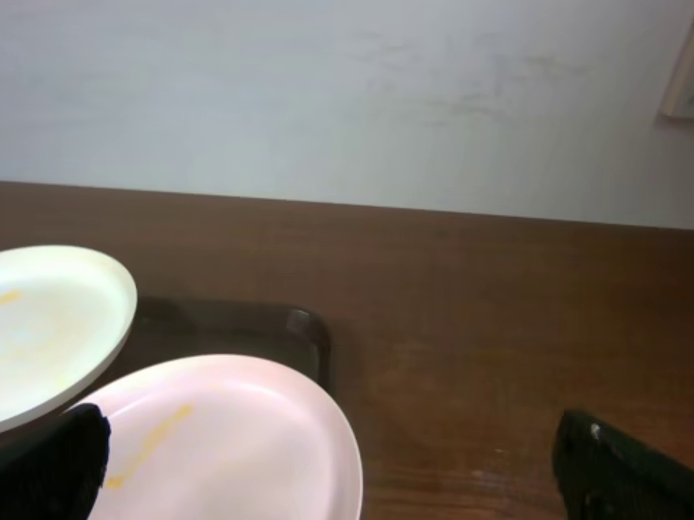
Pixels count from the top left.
In the photo, does the plate at (0, 334) appear to the left of the hand? Yes or no? Answer: Yes
How far does the hand need to go straight ahead to be even with the plate at (0, 334)? Answer: 228 mm
